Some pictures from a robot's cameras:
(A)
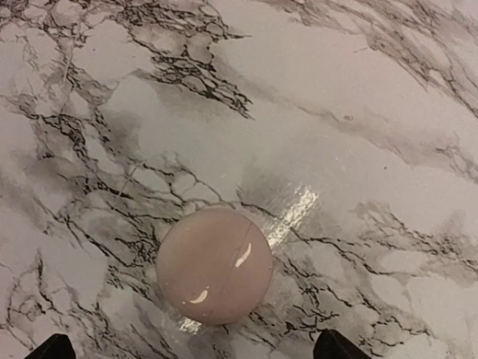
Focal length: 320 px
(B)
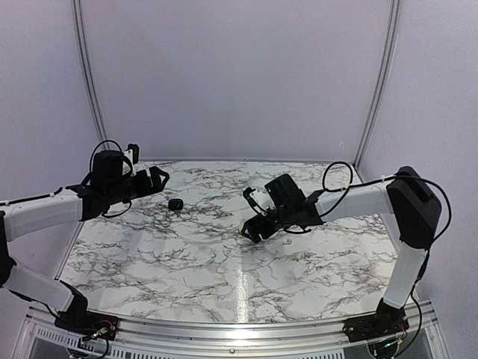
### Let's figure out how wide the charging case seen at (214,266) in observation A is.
Close to 1.9 in.

